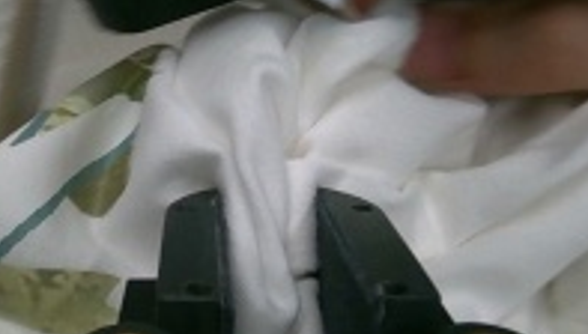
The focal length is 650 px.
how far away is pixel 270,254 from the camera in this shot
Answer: 9.1 centimetres
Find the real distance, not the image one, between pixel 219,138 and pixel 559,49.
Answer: 6.4 centimetres
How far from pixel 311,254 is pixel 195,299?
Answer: 2.6 centimetres
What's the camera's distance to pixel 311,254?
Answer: 9.6 centimetres
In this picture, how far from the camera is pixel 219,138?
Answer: 9.9 centimetres
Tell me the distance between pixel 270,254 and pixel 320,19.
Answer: 4.4 centimetres
